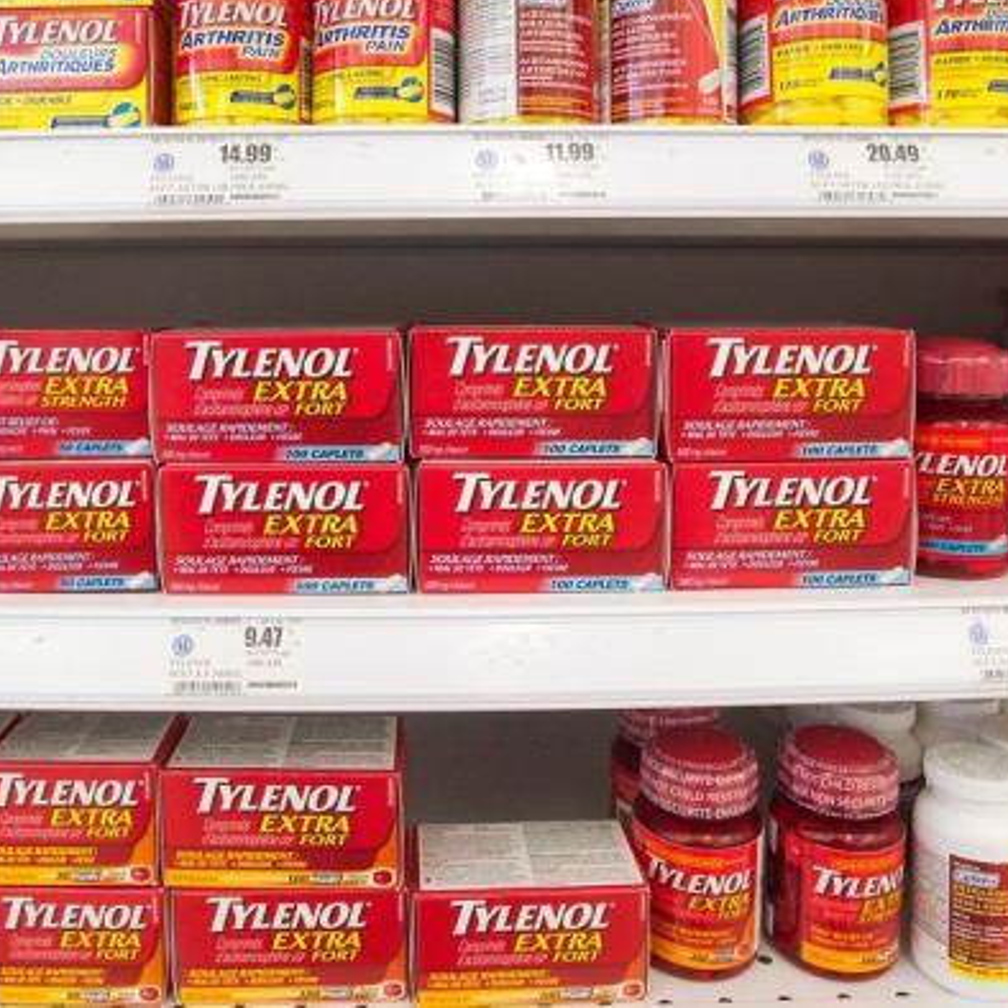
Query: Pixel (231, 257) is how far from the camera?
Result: roughly 83.0 centimetres
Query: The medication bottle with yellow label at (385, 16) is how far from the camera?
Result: roughly 58.1 centimetres
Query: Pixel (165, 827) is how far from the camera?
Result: roughly 61.3 centimetres
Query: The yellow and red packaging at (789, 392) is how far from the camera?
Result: roughly 60.3 centimetres
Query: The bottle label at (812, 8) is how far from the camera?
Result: roughly 57.9 centimetres
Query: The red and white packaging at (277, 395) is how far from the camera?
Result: roughly 60.0 centimetres
